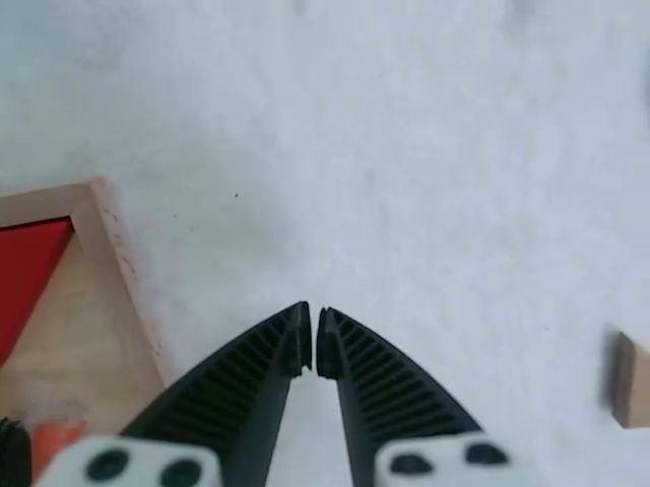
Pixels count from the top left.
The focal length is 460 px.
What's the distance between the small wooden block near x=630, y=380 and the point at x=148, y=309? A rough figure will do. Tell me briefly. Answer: Around 16 cm, point to point.
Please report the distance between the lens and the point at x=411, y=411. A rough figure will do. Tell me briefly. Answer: It's 9 cm away.
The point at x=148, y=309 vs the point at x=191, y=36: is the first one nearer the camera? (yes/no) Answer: No
